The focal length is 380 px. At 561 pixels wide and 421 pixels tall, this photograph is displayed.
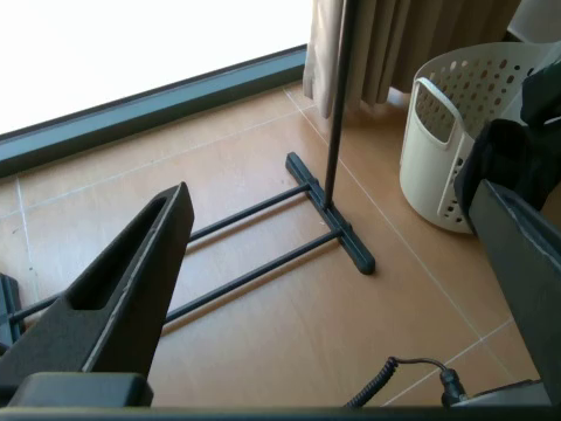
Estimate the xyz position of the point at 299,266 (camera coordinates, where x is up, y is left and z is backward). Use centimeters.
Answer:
(-14.9, -5.4, -102.1)

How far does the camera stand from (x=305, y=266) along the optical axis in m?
1.020

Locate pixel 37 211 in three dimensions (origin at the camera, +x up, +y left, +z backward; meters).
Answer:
(-0.002, 0.727, -1.190)

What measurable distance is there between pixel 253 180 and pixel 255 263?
0.292 m

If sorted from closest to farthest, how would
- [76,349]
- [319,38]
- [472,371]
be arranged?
[76,349] < [472,371] < [319,38]

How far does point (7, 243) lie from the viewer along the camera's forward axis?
1.127 m

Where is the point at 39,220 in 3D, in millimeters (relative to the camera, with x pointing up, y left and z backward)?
(-29, 711, -1170)

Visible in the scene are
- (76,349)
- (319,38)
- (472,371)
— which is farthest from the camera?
(319,38)

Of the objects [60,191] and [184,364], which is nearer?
[184,364]

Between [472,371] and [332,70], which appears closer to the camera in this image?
[472,371]

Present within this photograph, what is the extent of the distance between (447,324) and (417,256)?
0.630 ft

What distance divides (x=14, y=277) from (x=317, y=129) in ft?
3.267

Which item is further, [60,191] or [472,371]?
[60,191]

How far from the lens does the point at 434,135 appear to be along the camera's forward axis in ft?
3.014

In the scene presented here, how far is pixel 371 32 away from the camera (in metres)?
1.087

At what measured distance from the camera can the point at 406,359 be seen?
34.01 inches

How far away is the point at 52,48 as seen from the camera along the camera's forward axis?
115.6 cm

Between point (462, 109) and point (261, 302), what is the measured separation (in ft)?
2.579

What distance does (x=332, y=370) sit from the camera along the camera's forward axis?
2.827ft

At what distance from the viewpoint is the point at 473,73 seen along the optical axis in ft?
3.262

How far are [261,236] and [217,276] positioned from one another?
0.163 meters

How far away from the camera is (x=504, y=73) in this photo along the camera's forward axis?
3.233 feet

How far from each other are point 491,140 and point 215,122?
92.3 cm
